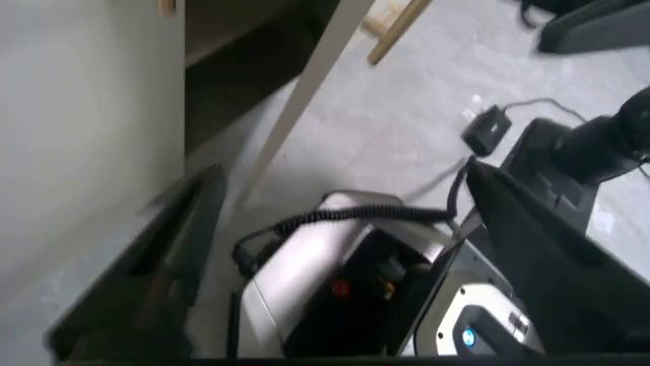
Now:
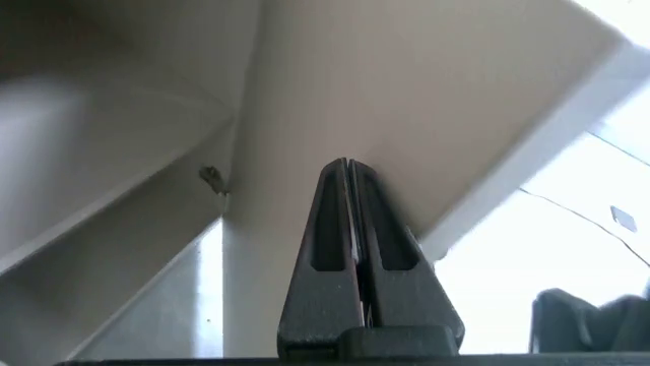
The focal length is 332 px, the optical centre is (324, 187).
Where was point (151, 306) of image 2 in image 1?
[250, 137]
